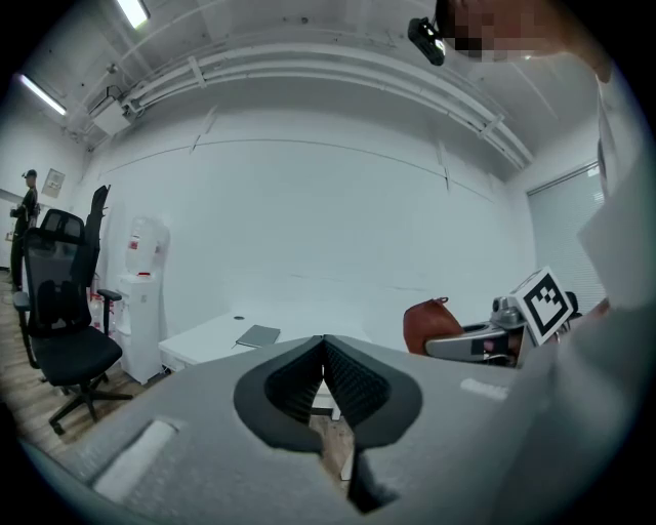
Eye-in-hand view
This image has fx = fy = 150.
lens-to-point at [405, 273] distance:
107 centimeters
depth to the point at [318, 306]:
100 centimeters
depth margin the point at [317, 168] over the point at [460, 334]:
95 centimeters
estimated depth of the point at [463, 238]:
115 centimeters
